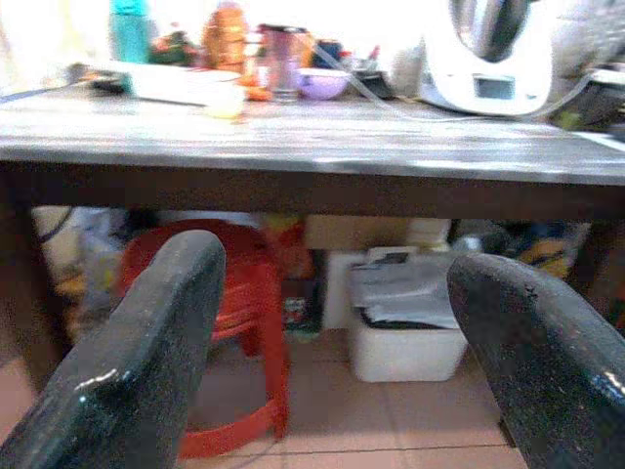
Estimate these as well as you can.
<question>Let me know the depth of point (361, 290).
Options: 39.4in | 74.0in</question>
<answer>39.4in</answer>
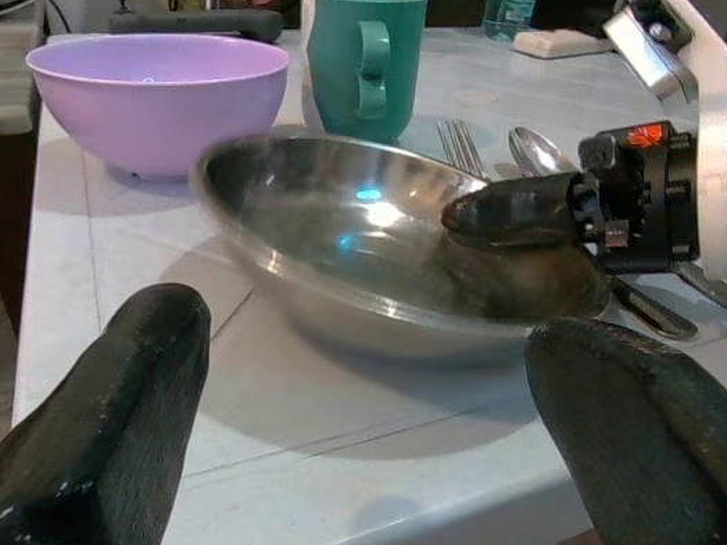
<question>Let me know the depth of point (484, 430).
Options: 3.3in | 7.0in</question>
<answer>7.0in</answer>
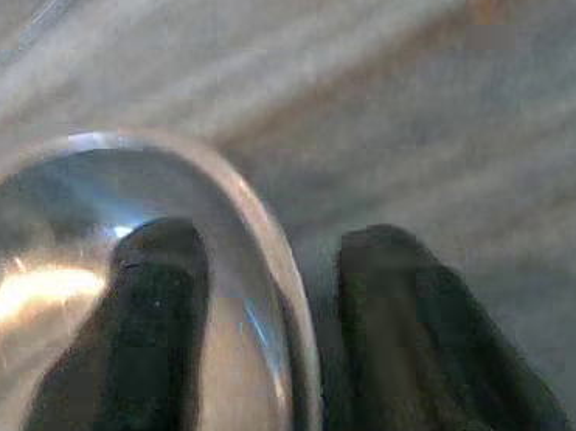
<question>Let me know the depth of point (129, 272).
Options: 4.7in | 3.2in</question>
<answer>3.2in</answer>
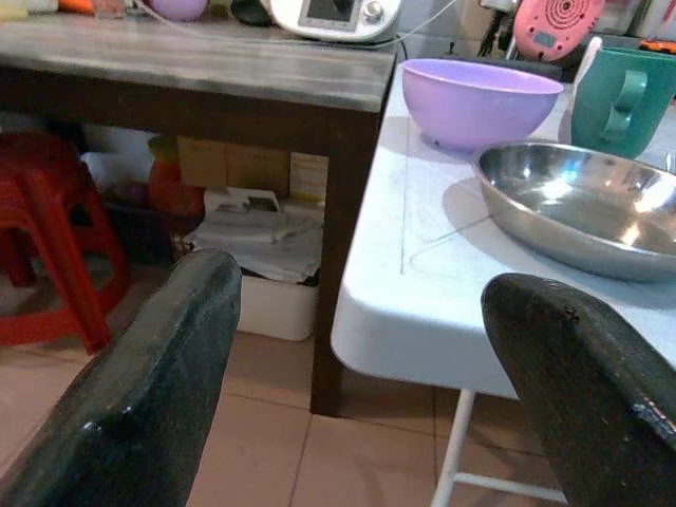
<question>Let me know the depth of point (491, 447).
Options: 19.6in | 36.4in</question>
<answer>36.4in</answer>
